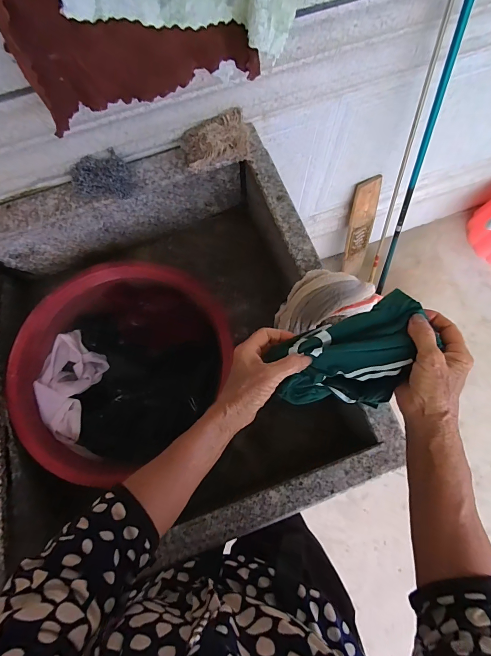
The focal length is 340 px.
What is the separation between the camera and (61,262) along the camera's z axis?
73.8 centimetres

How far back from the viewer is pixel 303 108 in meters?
0.603

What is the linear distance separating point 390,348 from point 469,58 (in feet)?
2.038

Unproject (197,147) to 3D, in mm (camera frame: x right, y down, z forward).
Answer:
(-78, -291, 545)

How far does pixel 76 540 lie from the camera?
0.273 meters

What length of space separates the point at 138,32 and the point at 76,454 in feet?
1.906

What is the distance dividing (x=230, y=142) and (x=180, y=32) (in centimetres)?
19.2

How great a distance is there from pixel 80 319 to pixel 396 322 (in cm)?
53.5

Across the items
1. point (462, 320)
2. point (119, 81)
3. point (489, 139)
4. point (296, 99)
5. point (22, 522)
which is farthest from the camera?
point (462, 320)

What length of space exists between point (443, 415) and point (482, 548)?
0.109m

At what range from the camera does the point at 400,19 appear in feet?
1.630

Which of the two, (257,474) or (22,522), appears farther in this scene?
(257,474)

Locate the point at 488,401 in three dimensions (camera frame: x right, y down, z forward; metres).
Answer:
(0.850, 0.257, 1.176)

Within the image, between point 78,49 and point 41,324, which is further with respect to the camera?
point 41,324

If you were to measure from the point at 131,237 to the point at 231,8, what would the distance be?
0.468m

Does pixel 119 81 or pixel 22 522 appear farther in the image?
pixel 22 522

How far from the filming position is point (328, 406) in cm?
66.9

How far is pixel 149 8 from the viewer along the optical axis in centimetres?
33.2

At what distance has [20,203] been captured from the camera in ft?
1.841

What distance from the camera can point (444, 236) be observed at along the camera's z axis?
4.168 ft

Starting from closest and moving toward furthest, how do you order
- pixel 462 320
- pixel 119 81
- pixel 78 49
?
pixel 78 49 → pixel 119 81 → pixel 462 320

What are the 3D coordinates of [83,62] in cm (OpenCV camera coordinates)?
(-17.6, -28.7, 36.5)

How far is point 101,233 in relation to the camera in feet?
2.277
